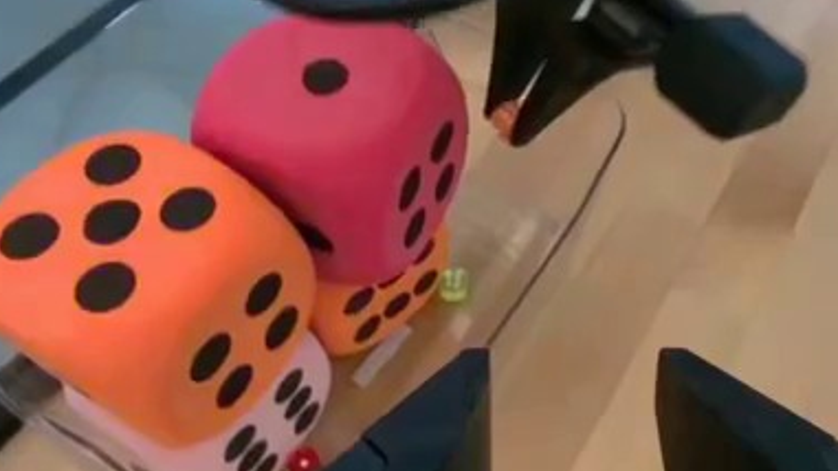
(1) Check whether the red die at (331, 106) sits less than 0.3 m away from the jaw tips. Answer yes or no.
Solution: yes
